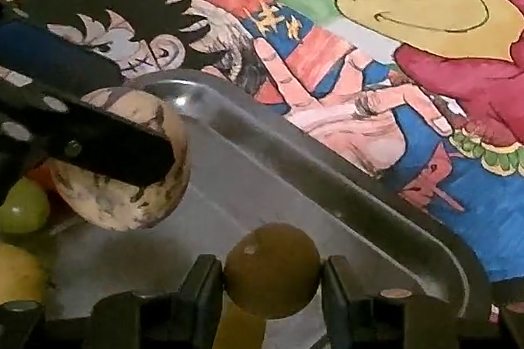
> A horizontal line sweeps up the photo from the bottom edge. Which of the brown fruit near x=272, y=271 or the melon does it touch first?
the brown fruit
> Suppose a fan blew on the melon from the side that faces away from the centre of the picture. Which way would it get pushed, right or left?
right
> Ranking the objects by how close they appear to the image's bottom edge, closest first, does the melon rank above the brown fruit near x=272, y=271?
no
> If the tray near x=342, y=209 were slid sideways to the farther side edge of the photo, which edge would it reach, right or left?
left
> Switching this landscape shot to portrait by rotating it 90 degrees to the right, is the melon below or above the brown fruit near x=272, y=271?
above
